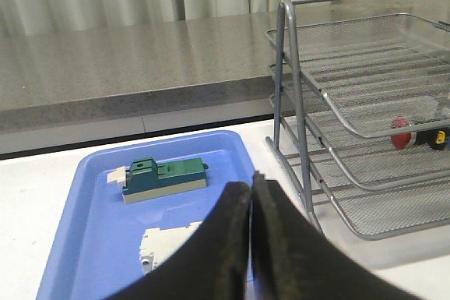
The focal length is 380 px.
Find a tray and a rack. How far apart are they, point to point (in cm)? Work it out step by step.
Tray: at (79, 260), depth ≈ 45.7 cm
Rack: at (374, 88), depth ≈ 47.3 cm
Offset across the image ≈ 41.1 cm
Depth offset = 47.3 - 45.7 = 1.6 cm
Straight-line distance = sqrt(offset across the image^2 + depth offset^2) = sqrt(41.1^2 + 1.6^2) = 41.1 cm
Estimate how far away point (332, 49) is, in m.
0.626
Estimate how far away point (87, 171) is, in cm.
59.6
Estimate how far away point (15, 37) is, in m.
1.177
